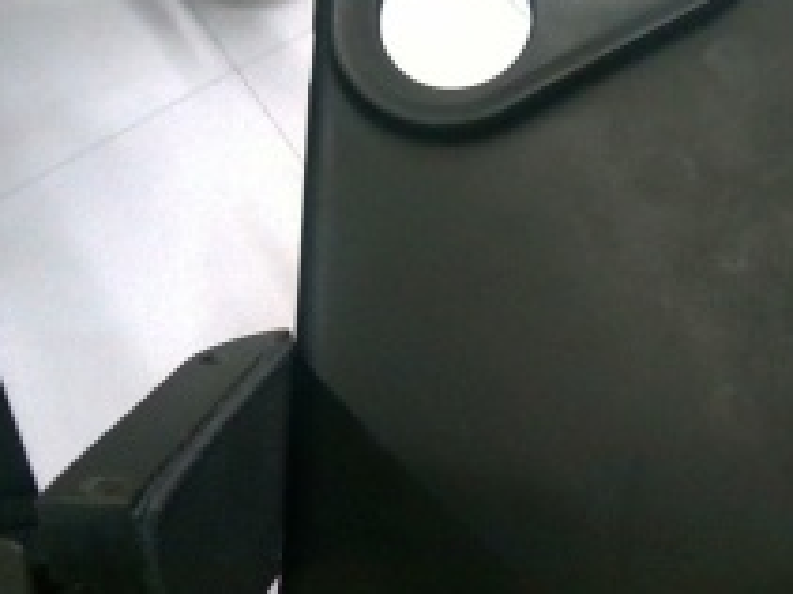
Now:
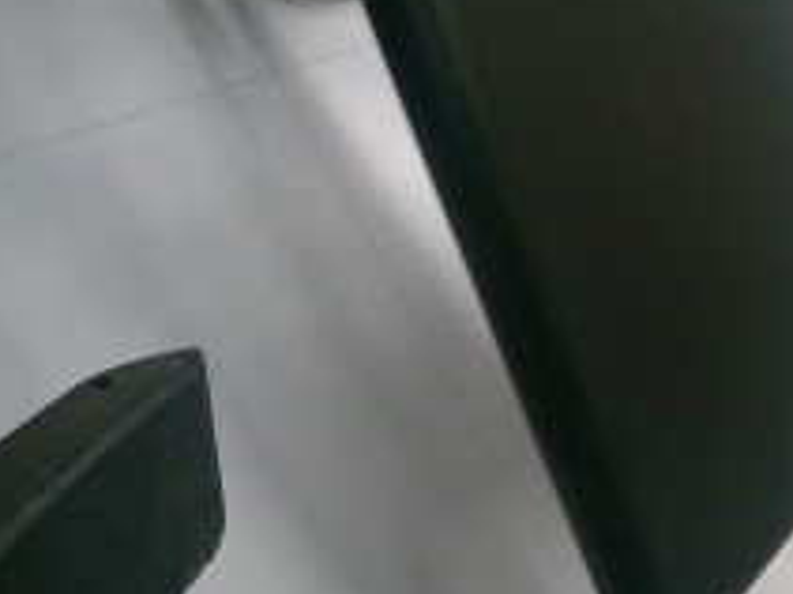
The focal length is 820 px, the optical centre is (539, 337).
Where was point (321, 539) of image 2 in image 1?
hidden
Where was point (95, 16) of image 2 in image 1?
[89, 56]
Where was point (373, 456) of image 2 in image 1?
hidden
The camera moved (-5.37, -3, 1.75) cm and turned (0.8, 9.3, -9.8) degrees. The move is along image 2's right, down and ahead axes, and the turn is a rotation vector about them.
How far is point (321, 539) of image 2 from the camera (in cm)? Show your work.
In image 1: hidden, so can't triangulate
Estimated depth: about 18.6 cm
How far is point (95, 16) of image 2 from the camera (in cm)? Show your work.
In image 1: (89, 56)
Lens distortion: small
Corrected for the turn = (89, 56) rotated by (-0.8, -9.3, 9.8) degrees = (-37, -52)
Disparity in x = -37 - 95 = -132 px
Pixels from centre = -37 - 539 = -576 px
Depth = (focal length * move right - pixels from centre * move ahead) / disparity = (820 * (-5.37) - (-576) * 1.75) / (-132) = (-4403.4 - (-1008)) / (-132) = -3395.4 / (-132) = 25.7 cm
